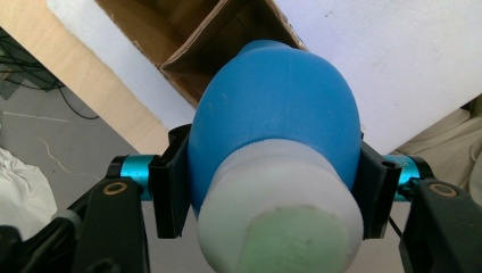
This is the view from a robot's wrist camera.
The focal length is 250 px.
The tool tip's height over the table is 268 mm.
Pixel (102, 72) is 0 mm above the table.
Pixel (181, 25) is 17 mm above the table.
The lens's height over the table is 371 mm.
